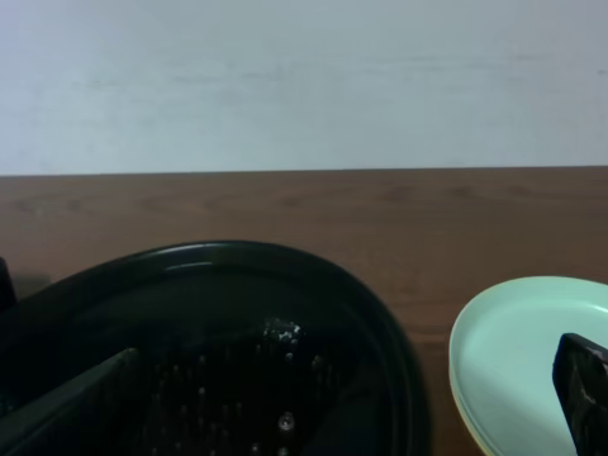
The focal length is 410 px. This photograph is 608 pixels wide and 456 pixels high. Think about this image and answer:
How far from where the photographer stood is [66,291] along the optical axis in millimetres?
391

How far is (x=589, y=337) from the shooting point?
0.924ft

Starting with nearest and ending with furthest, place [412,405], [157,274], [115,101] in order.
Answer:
[412,405]
[157,274]
[115,101]

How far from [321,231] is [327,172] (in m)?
0.17

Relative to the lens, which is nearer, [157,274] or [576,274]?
[576,274]

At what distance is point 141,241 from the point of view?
486mm

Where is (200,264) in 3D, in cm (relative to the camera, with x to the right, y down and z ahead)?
(-10.2, 3.6, 42.2)

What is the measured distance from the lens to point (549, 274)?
0.36 meters

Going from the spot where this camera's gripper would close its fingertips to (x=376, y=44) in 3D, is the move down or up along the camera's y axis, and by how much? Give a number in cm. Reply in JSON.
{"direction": "up", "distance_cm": 27.0}

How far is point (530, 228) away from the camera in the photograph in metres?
0.43

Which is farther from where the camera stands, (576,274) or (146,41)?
(146,41)

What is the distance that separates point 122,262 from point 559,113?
0.56 metres

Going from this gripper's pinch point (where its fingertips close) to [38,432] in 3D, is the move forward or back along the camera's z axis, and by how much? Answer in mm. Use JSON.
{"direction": "back", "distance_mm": 27}

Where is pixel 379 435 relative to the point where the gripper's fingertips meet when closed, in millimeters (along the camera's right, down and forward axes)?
(39, 94, 156)

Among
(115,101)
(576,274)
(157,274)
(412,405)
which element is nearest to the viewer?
(412,405)

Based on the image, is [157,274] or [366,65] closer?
[157,274]

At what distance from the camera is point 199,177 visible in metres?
0.63

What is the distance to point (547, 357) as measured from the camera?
0.908 feet

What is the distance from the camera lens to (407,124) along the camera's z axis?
566mm

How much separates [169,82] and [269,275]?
34.5 centimetres

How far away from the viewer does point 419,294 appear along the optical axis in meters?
0.36

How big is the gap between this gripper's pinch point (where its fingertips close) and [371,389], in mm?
202

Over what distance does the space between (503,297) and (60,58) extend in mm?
636

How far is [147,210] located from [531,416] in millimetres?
483

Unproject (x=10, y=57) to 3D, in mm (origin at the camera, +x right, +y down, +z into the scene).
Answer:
(-407, -238, 605)

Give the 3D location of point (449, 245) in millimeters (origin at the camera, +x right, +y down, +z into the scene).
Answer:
(153, 18, 420)

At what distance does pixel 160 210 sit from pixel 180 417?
1.069 ft
